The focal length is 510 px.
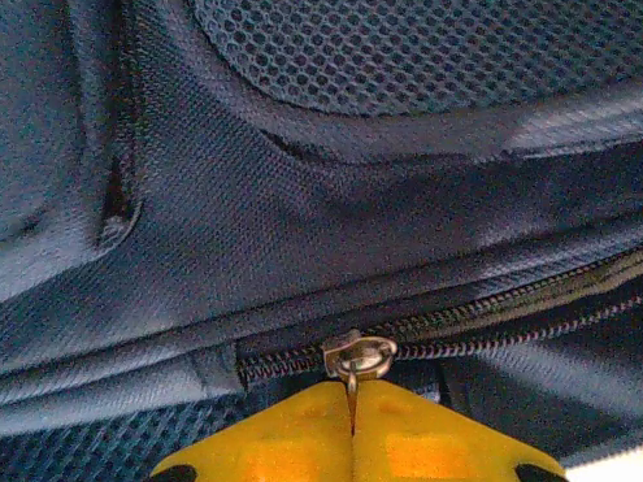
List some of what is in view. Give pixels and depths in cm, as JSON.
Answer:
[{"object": "backpack", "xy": [444, 204], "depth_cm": 8.7}]

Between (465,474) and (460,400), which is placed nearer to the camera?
(465,474)

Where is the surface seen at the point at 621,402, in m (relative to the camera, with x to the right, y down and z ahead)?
(0.063, 0.034, 0.106)

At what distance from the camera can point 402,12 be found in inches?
2.99

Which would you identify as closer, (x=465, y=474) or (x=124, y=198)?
(x=465, y=474)

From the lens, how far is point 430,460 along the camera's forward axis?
7.2 centimetres

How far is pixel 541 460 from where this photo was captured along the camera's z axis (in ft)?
0.210

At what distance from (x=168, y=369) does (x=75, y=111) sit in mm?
46

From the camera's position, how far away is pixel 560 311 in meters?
0.093

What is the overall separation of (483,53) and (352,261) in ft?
0.127

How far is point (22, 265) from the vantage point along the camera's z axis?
81 millimetres

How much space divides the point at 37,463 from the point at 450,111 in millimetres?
110

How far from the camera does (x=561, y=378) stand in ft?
0.328

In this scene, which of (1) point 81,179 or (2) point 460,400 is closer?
(1) point 81,179

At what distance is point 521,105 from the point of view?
0.072 m

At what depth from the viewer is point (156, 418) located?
11.2 cm

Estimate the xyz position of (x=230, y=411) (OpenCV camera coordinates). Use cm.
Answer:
(-1.9, 3.6, 11.0)
